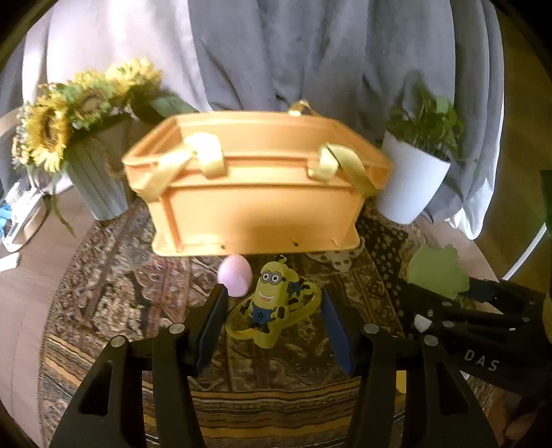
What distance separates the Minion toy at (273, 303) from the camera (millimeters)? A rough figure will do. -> About 93 millimetres
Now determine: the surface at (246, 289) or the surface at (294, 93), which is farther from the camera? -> The surface at (294, 93)
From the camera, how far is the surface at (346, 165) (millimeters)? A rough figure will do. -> About 183 millimetres
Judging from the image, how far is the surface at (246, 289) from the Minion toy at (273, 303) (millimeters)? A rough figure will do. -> About 134 millimetres
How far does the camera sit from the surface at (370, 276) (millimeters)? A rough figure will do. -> About 269 millimetres
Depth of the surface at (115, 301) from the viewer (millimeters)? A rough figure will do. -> About 199 millimetres
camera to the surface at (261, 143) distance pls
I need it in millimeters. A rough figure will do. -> About 337 millimetres
